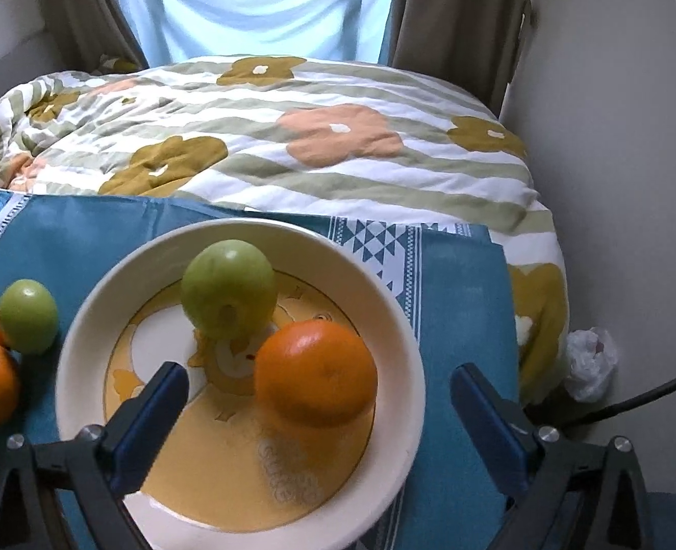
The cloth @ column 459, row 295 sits 204 mm from the camera.
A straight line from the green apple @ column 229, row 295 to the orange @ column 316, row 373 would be 57 mm long.
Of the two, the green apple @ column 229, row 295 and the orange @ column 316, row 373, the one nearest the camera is the orange.
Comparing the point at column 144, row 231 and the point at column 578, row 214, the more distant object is the point at column 578, row 214.
